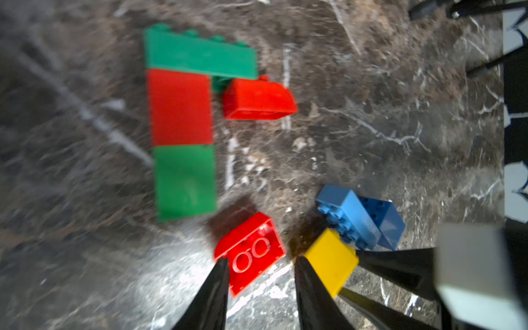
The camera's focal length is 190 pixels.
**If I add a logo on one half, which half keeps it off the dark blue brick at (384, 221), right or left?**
left

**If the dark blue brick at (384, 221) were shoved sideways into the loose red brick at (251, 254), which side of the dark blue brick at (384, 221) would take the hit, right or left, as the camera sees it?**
left

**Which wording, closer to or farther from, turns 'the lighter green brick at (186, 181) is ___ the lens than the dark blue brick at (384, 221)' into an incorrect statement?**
farther from

